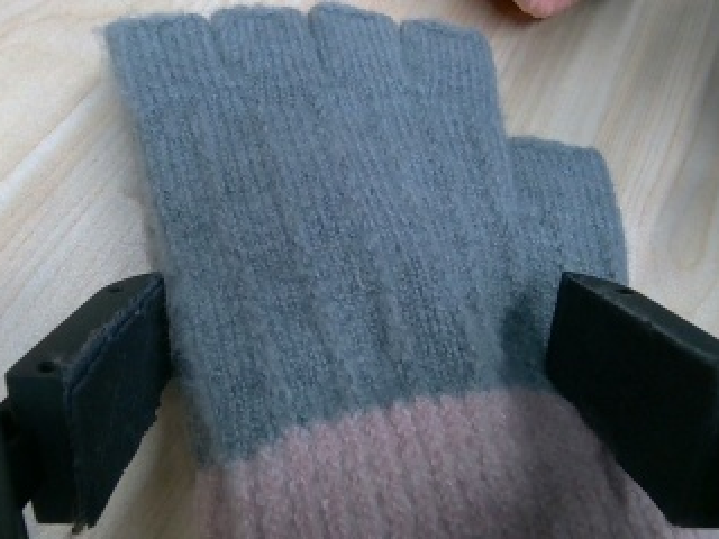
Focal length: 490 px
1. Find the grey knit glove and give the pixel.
(358, 214)
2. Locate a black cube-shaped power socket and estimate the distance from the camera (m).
No black cube-shaped power socket in view, so I can't say.
